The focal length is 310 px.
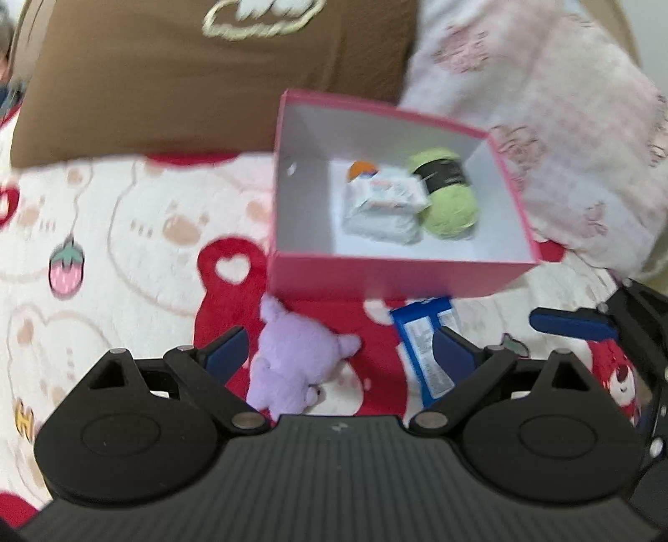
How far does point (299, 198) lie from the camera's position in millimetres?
379

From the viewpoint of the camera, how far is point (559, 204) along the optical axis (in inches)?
16.28

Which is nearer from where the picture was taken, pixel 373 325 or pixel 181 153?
pixel 373 325

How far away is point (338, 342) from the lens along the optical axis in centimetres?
28.8

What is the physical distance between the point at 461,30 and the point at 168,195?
1.395 feet

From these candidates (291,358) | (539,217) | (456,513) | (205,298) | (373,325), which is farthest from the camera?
(539,217)

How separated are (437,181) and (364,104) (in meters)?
0.13

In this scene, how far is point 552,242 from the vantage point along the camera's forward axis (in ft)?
1.50

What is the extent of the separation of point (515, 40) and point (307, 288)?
400mm

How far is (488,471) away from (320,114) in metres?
0.36

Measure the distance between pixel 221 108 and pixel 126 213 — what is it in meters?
0.17

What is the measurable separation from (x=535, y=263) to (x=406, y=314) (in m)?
0.15

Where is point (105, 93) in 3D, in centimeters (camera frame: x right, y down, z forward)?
(-31.0, -21.9, 28.2)

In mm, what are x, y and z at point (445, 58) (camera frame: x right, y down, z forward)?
(139, -261, 329)

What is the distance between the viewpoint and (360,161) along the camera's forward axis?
0.42 meters

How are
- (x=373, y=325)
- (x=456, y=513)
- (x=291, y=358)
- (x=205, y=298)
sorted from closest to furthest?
1. (x=456, y=513)
2. (x=291, y=358)
3. (x=205, y=298)
4. (x=373, y=325)

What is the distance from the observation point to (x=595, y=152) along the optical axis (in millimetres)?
350

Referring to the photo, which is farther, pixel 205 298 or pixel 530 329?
pixel 530 329

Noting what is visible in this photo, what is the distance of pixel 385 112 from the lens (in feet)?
1.12

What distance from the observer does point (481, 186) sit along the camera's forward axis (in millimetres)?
395

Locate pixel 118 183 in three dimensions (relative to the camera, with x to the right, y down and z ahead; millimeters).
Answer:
(-291, -99, 329)

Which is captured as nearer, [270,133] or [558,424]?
[558,424]

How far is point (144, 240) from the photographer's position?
312 millimetres
